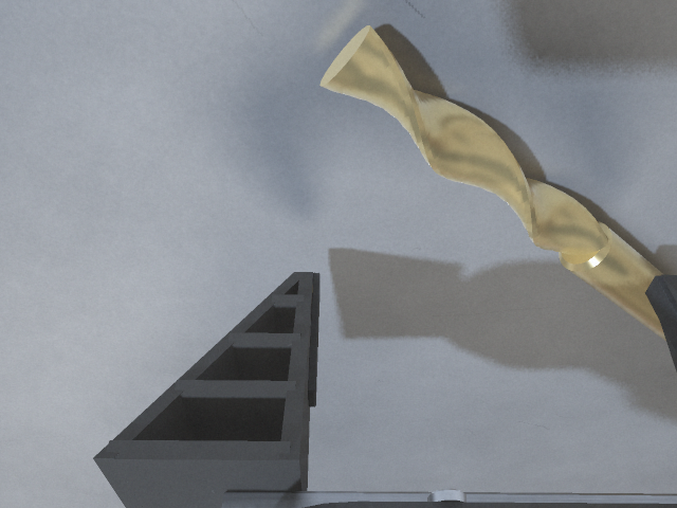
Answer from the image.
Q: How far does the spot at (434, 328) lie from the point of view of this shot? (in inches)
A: 5.9 inches.
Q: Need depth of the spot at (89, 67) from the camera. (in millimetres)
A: 92 millimetres.
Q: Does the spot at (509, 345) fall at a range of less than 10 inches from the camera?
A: Yes.
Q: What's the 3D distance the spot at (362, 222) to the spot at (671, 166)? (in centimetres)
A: 6.4 centimetres.
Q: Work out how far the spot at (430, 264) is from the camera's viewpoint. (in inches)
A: 5.1 inches.
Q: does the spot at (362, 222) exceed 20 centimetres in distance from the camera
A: No.
